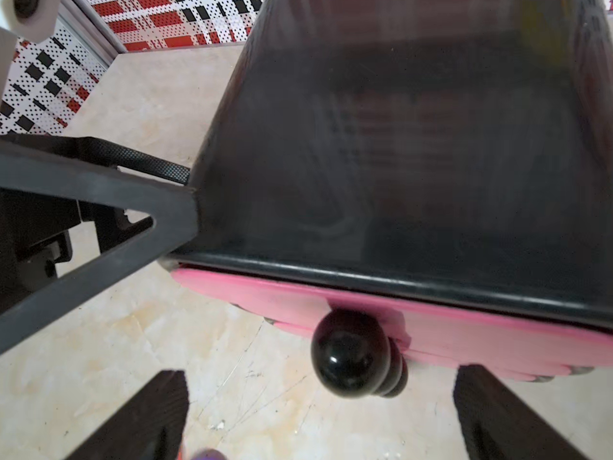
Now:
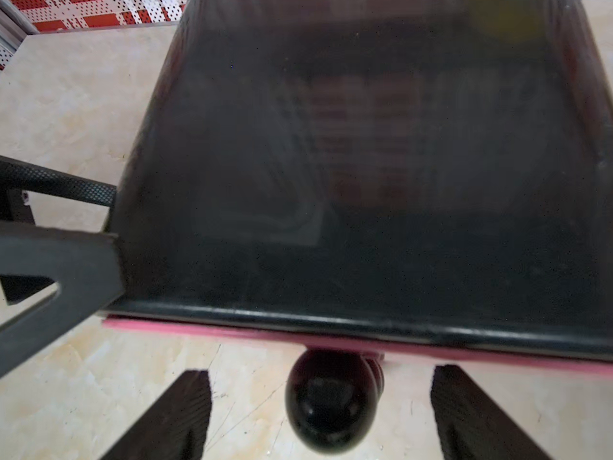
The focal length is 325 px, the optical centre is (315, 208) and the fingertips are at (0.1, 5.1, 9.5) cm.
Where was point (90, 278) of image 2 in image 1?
[176, 218]
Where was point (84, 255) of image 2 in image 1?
[173, 200]
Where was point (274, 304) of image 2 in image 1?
[308, 260]
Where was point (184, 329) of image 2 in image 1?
[235, 279]
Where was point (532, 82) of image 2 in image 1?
[558, 107]
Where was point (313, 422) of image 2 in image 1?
[334, 369]
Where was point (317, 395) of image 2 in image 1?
[338, 346]
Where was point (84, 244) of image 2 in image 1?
[173, 192]
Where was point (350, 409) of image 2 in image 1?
[365, 361]
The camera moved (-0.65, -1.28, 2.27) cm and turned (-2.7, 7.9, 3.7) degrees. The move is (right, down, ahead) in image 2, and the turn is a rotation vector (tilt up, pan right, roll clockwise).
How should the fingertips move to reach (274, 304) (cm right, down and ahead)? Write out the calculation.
Match in image 1: (308, 260)
Lens distortion: small
With the camera's turn undone = (308, 260) rotated by (2.7, -7.9, -3.7) degrees = (266, 247)
Parallax in y = 247 - 304 = -57 px
Pixels from centre = 247 - 208 = 39 px
Depth = (focal length × move down - pixels from centre × move ahead) / parallax = (325 × (-1.28) - 39 × 2.27) / (-57) = (-416 - 88.53) / (-57) = -504.53 / (-57) = 8.9 cm
Right of the camera ≈ -1.1 cm
Down from the camera ≈ 2.4 cm
From the fingertips = (right, down, depth) - fingertips = (-1.1, 2.4, 8.9) - (0.1, 5.1, 9.5) = (-1.2, -2.7, -0.6) cm
Between the fingers? no
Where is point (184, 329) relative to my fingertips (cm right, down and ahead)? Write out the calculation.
Match in image 1: (235, 279)
Lens distortion: small
With the camera's turn undone = (235, 279) rotated by (2.7, -7.9, -3.7) degrees = (191, 272)
Parallax in y = 272 - 329 = -57 px
Pixels from centre = 272 - 208 = 64 px
Depth = (focal length × move down - pixels from centre × move ahead) / parallax = (325 × (-1.28) - 64 × 2.27) / (-57) = (-416 - 145.28) / (-57) = -561.28 / (-57) = 9.8 cm
Right of the camera ≈ -4.0 cm
Down from the camera ≈ 3.4 cm
From the fingertips = (right, down, depth) - fingertips = (-4.0, 3.4, 9.8) - (0.1, 5.1, 9.5) = (-4.1, -1.7, 0.3) cm
Between the fingers? maybe
